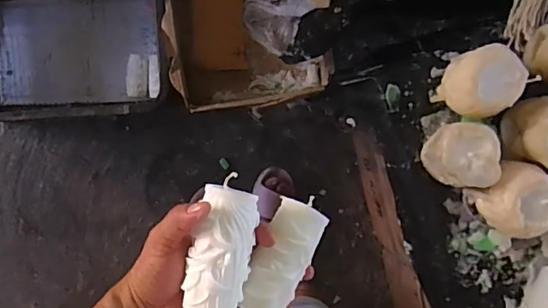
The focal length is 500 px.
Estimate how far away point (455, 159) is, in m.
0.531
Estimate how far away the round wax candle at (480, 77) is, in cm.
55.7
